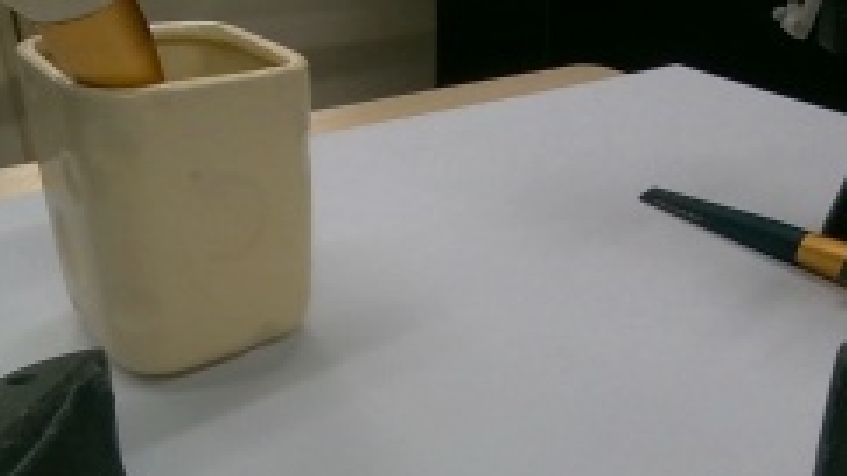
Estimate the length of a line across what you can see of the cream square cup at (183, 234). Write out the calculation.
Real span ≈ 13.2 cm
Edges: (158, 24), (199, 365)
Span in the image = sqrt((199 - 158)^2 + (365 - 24)^2) = 343 px
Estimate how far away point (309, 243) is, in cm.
29.1
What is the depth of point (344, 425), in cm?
26.6
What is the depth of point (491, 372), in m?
0.296
